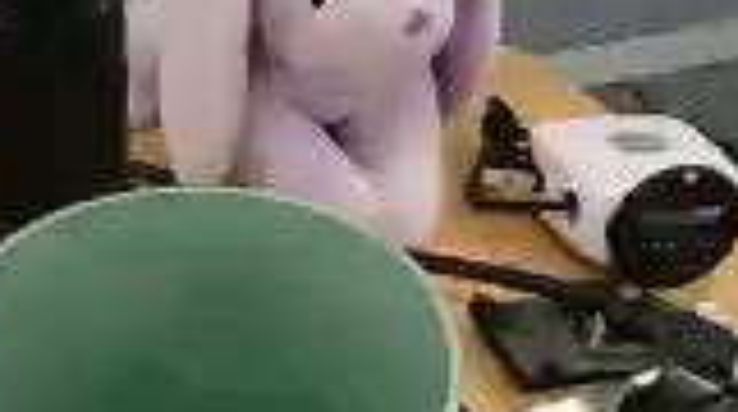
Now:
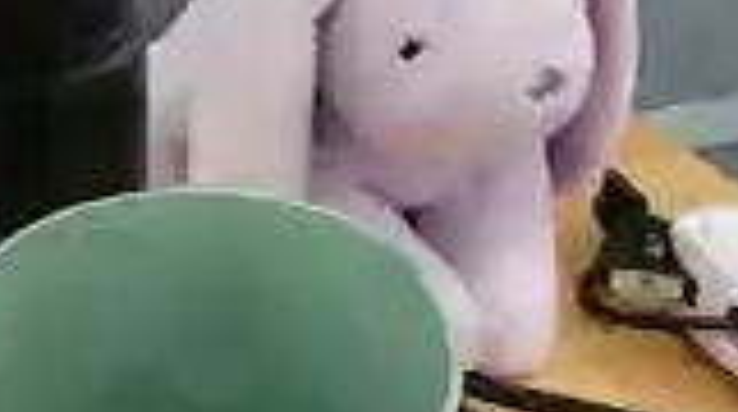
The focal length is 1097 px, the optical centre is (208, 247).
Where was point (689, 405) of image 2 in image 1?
[534, 262]
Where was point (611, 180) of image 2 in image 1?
[493, 104]
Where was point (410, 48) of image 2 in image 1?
out of view
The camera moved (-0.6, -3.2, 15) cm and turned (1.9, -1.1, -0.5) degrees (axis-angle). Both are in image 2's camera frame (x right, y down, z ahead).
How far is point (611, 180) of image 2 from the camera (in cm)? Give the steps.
In image 1: (493, 104)
Lens distortion: small
Corrected for the turn = (493, 104) rotated by (-1.9, 1.1, 0.5) degrees = (516, 143)
Disparity in x = 516 - 611 = -95 px
Pixels from centre = 516 - 208 = 308 px
Depth = (focal length * move right - pixels from centre * move ahead) / disparity = (1097 * (-0.6) - 308 * 15) / (-95) = (-658.2 - 4620) / (-95) = -5278.2 / (-95) = 55.6 cm
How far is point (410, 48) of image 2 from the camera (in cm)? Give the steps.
In image 1: out of view, so can't triangulate
Estimated depth ~ 40.6 cm
